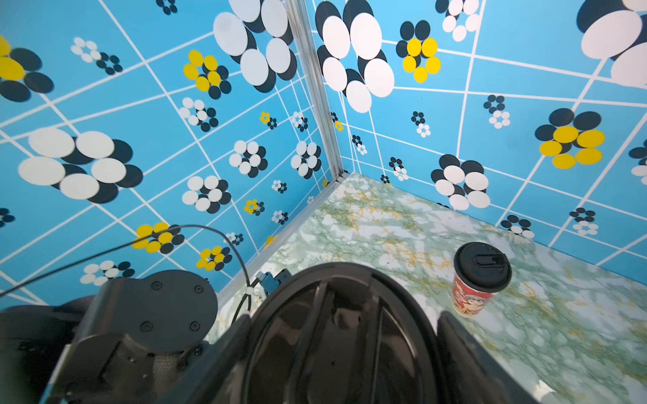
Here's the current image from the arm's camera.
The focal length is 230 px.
Q: Is pixel <452, 299> or is pixel <274, 63> the farther one from the camera?
A: pixel <274, 63>
Q: Is pixel <97, 360> or is pixel <550, 390> the farther one from the camera?
A: pixel <550, 390>
Q: Is pixel <148, 341> or is pixel <588, 298> the farther one from the camera?
A: pixel <588, 298>
